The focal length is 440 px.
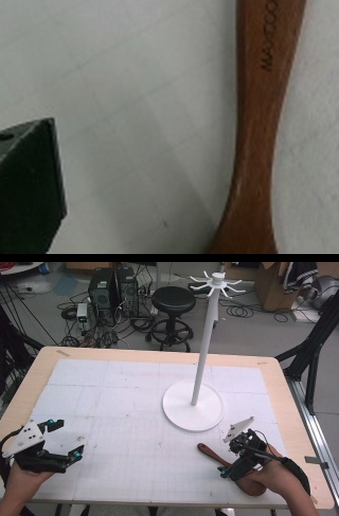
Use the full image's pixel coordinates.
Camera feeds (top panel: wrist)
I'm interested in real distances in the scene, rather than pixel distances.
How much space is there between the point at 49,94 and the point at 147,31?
39 mm

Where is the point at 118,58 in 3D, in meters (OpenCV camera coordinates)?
(-0.017, -0.023, 0.149)

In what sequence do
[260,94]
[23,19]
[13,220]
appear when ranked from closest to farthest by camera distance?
1. [13,220]
2. [260,94]
3. [23,19]

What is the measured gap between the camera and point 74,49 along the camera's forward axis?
0.497ft

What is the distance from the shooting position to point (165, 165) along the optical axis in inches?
5.69

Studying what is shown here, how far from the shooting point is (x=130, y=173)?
0.15m

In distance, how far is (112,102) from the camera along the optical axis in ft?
0.49

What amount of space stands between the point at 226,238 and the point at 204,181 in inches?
0.86

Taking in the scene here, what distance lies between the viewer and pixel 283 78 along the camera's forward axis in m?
0.13

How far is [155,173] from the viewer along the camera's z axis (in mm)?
145

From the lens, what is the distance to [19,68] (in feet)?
0.50

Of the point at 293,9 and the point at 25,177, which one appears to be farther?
the point at 293,9

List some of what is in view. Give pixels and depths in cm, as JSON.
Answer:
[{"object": "spoon", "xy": [258, 151], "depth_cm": 13.0}]

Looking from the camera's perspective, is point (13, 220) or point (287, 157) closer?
point (13, 220)

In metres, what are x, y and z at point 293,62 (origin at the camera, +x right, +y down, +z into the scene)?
(0.039, -0.020, 0.135)

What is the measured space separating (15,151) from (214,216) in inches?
3.03

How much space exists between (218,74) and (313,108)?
0.03 metres

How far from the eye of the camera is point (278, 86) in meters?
0.13
